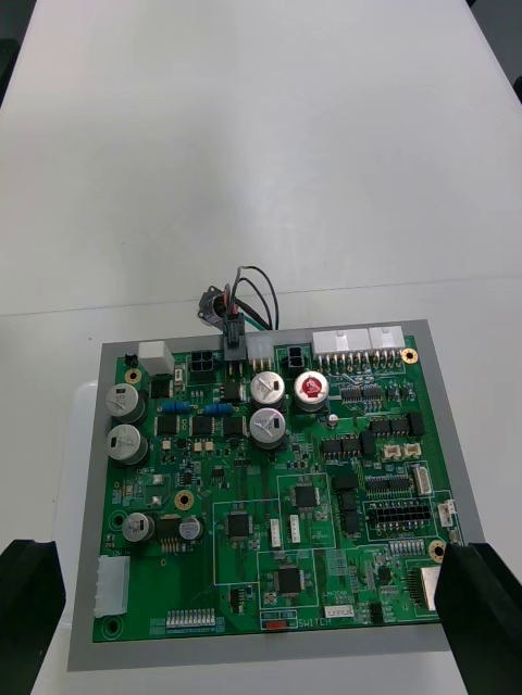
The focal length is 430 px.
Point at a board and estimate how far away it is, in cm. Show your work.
Location: (364, 539)
Edges: (106, 497), (448, 478)
Size in the image = √((448 − 106)² + (497 − 478)²) = 343 px
True size ≈ 17.3 cm
Depth = focal length × true size / size in the image = 430 × 17.3 / 343 = 21.7 cm
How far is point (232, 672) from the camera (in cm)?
29.7
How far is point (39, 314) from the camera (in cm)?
43.7
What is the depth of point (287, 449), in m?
0.22
